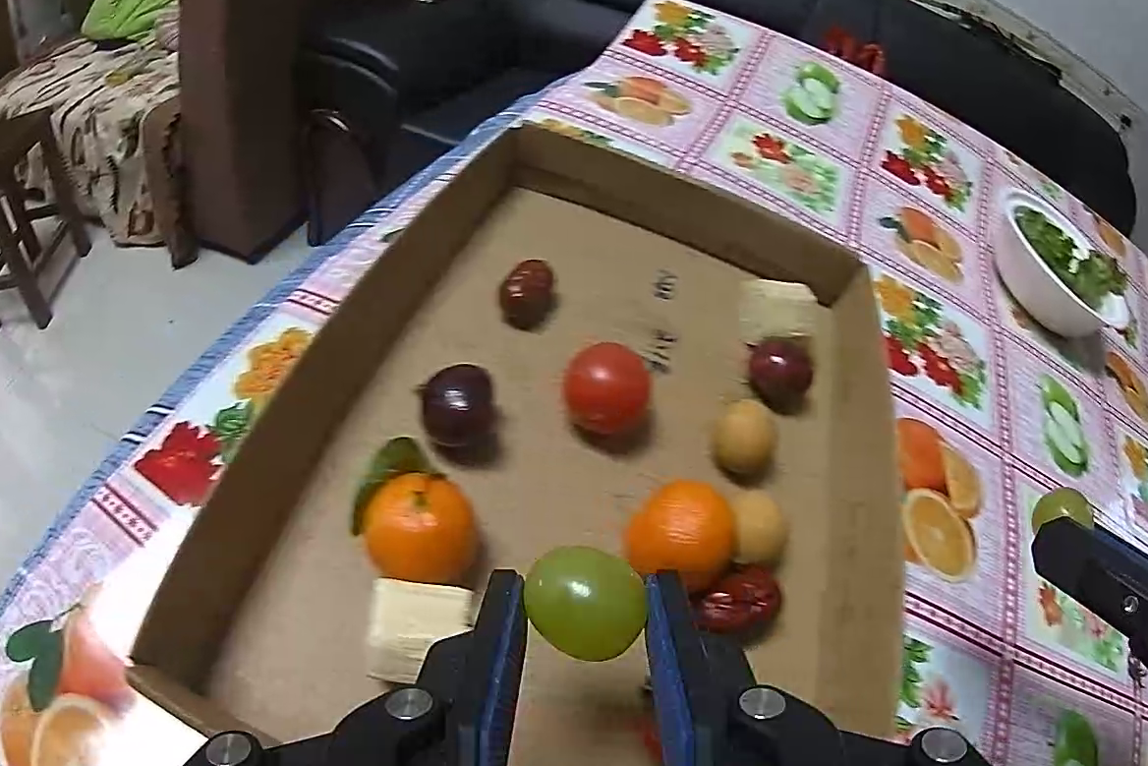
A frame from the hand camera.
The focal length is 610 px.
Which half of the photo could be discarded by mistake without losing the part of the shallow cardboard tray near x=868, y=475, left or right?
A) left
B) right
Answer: A)
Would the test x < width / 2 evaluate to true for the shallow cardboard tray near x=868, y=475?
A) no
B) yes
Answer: A)
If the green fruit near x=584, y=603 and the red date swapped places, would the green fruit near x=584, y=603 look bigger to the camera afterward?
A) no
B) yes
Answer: A)
